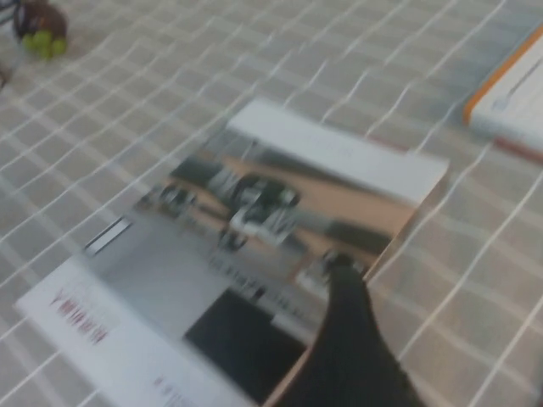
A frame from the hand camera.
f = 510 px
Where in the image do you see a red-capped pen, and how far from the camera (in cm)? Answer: not in the image
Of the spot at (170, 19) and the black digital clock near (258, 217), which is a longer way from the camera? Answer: no black digital clock in this image
Which object lies further away from the lens, the spot at (266, 395) or the brochure near (254, 253)? Answer: the brochure near (254, 253)
